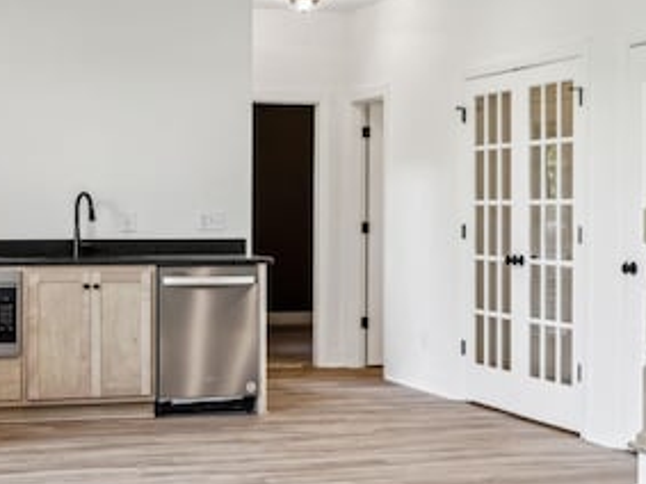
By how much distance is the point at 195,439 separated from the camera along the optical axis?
6.79 meters

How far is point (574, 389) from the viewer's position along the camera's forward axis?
707 cm

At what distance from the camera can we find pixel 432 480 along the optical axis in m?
5.80

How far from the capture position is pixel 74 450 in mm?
6449

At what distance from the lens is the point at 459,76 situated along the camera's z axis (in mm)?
8201

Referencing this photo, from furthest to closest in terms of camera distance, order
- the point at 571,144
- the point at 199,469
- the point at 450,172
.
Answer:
the point at 450,172 → the point at 571,144 → the point at 199,469

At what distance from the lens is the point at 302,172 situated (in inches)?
511

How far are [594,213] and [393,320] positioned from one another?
8.65 ft

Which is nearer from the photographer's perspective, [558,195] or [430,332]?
[558,195]

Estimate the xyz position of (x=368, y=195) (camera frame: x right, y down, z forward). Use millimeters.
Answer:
(329, -339, 9782)

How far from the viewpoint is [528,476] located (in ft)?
19.4

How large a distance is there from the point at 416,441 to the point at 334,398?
5.14ft

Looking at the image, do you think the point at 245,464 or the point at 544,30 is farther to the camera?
the point at 544,30

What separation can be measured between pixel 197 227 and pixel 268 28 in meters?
2.02

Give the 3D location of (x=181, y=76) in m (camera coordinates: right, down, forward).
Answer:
(-0.85, -0.99, 8.06)

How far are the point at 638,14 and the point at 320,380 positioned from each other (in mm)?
3666

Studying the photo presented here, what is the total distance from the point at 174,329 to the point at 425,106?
232 cm

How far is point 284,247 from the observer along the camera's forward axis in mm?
12893

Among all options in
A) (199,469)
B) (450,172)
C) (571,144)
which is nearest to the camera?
(199,469)

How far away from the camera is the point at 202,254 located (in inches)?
318

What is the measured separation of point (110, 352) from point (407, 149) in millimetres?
2612

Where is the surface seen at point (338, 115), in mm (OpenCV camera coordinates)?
(114, -910, 9700)

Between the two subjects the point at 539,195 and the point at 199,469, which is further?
the point at 539,195
